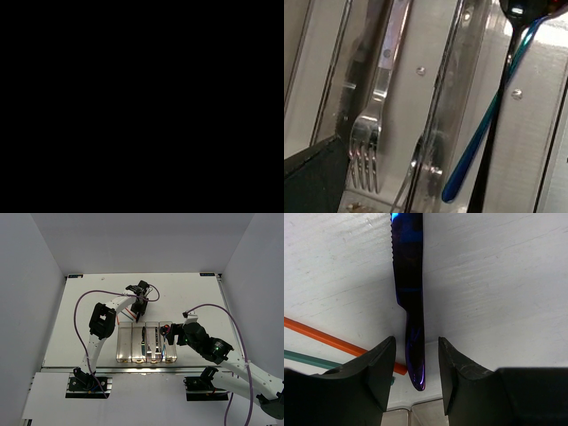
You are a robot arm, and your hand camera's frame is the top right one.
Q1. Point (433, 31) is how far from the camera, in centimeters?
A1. around 33.1 cm

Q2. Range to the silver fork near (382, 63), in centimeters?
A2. around 33.3 cm

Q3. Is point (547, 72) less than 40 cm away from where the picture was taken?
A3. yep

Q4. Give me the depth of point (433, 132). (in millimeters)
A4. around 283 mm

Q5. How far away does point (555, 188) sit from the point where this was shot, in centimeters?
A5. around 29.1 cm

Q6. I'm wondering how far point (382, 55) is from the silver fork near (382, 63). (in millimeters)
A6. around 6 mm

